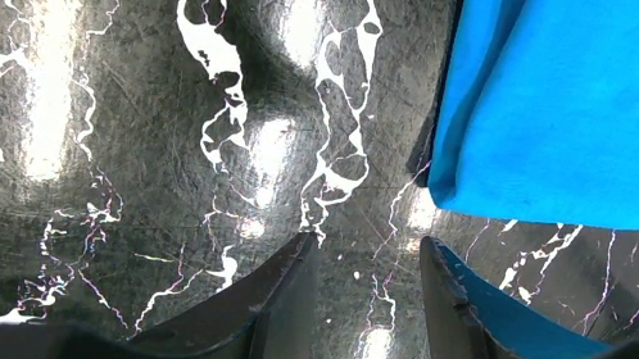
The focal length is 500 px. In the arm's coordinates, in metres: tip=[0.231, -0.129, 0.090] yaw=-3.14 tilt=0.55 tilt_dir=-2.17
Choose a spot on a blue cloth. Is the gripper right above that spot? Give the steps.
Blue cloth: at (613, 99)
Going straight down, the gripper lands at: (310, 152)
Offset right in the image ≈ 0.136 m
Offset up in the image ≈ 0.021 m
Image right, in the arm's axes = (cos(yaw), sin(yaw)) = (cos(-3.14), sin(-3.14)) = (-1.000, -0.002)
Image up, in the arm's axes = (-sin(yaw), cos(yaw)) = (0.002, -1.000)
Move = offset right × image right + offset up × image up = 0.136 × (-1.000, -0.002) + 0.021 × (0.002, -1.000) = (-0.136, -0.021) m
New position = tip + move = (0.231, -0.129) + (-0.136, -0.021) = (0.095, -0.150) m
Length of the move = √((-0.136)² + (-0.021)²) = 0.138 m
Lined up (within 0.02 m)? 0.138 ≥ 0.02, so no
